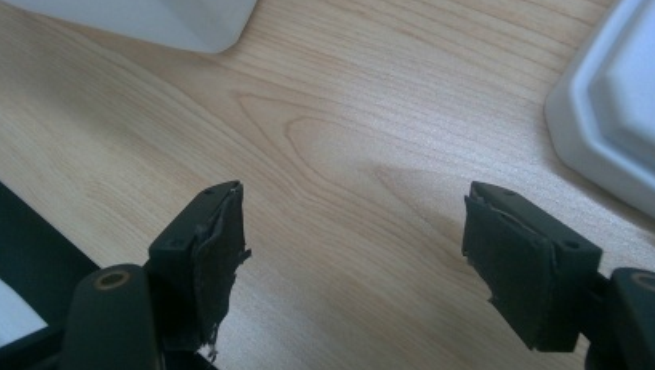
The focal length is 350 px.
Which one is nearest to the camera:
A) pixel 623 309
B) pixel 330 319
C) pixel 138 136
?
pixel 623 309

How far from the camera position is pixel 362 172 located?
141 mm

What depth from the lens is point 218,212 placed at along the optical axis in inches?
3.20

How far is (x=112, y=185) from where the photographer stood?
0.554 ft

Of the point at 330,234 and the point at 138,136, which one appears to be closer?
the point at 330,234

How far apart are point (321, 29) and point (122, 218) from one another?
128mm

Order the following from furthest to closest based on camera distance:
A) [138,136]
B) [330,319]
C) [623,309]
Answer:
1. [138,136]
2. [330,319]
3. [623,309]

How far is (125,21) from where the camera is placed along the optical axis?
0.146 m

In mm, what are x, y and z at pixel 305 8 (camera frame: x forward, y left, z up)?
(158, 10, 80)

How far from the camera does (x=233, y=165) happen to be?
0.155 meters

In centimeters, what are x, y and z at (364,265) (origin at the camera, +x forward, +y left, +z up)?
(13.6, -1.4, -3.1)

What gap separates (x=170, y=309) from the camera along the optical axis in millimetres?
69

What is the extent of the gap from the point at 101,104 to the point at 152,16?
72 mm

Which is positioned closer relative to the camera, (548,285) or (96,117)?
(548,285)

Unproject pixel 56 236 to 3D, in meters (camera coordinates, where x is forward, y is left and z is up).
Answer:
(0.173, 0.136, -0.026)

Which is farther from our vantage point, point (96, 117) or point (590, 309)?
point (96, 117)

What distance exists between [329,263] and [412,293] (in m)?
0.034

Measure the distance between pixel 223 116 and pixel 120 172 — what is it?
0.060 m

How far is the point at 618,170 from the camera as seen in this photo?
0.348 feet

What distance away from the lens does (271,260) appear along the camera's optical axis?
0.145 meters

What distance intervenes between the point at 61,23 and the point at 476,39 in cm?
21.8

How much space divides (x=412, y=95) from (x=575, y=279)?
0.093 m

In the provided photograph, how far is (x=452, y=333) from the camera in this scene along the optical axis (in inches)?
4.94
